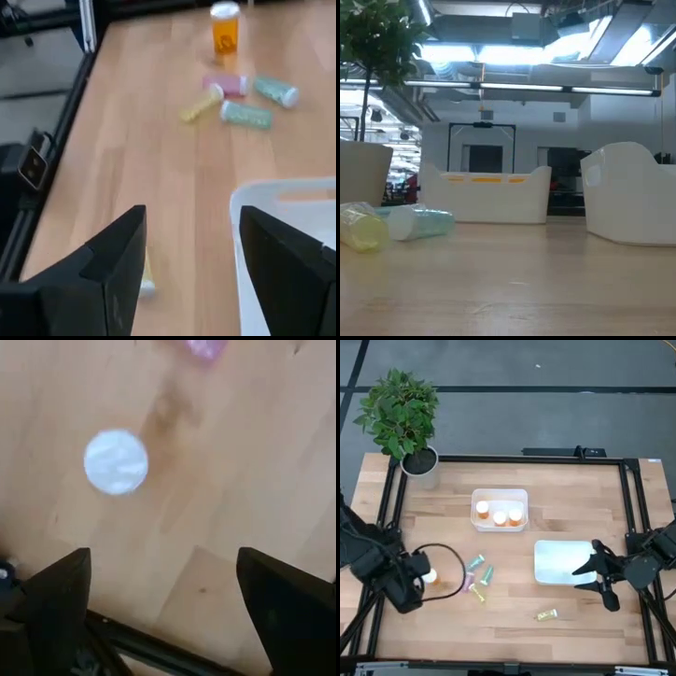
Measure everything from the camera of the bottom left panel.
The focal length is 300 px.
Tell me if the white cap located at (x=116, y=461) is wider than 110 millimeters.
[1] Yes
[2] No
2
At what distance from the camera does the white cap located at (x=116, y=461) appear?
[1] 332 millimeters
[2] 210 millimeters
2
